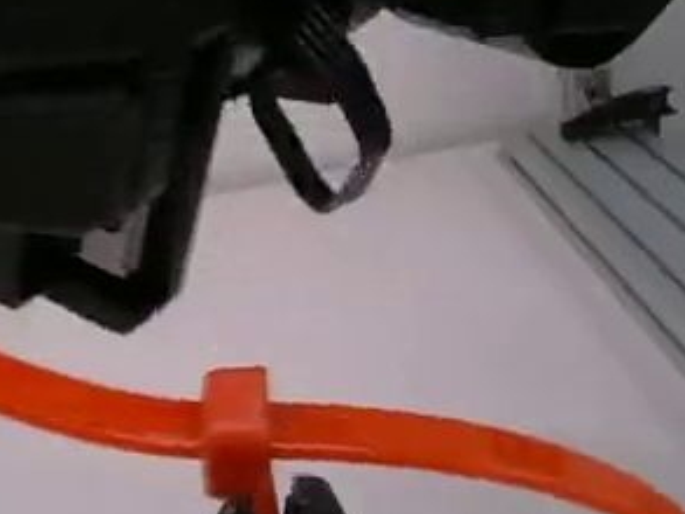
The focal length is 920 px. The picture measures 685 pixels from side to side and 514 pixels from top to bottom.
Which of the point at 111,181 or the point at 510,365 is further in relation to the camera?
the point at 510,365

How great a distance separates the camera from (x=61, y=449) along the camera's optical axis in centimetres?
63.0

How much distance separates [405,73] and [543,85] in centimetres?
14.6

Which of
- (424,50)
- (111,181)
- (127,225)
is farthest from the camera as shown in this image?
(424,50)

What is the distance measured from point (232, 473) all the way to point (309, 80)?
103mm

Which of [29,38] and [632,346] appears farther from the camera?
[632,346]

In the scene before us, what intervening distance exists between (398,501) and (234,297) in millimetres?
282

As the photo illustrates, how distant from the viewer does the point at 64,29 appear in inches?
3.71

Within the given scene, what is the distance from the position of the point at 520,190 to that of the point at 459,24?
68.4 cm

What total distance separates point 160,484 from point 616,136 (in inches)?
21.14

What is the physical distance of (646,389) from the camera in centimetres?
60.9

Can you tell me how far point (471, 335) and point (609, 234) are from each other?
147 millimetres

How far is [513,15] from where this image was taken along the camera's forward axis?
0.204 metres

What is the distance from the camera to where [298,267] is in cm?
81.0

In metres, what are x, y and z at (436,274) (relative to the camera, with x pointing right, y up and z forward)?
(0.077, -0.014, 0.771)

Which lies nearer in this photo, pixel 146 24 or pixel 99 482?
pixel 146 24

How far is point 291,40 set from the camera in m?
0.157

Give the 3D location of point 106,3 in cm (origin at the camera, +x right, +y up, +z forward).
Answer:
(-2.6, 2.8, 9.7)

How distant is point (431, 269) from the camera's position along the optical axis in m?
0.775

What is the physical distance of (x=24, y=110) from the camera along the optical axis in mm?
97

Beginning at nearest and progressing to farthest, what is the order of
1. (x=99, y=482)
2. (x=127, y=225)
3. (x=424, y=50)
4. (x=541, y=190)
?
(x=127, y=225)
(x=99, y=482)
(x=541, y=190)
(x=424, y=50)

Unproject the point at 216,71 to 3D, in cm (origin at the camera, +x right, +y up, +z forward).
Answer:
(-1.8, 2.6, 12.7)

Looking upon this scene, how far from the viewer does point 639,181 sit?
2.590 feet
